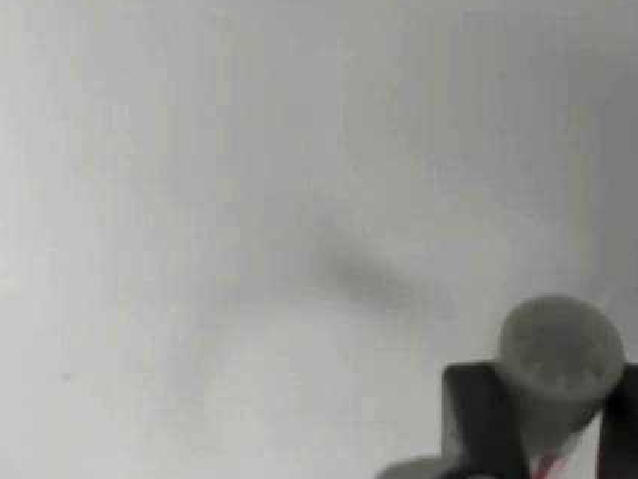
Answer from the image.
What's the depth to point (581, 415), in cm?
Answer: 15.9 cm.
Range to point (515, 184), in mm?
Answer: 221 mm.
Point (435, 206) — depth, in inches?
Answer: 9.0 in.
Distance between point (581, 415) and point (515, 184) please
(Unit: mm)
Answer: 72 mm.
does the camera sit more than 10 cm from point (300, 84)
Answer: Yes.
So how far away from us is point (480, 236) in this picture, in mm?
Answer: 229 mm.
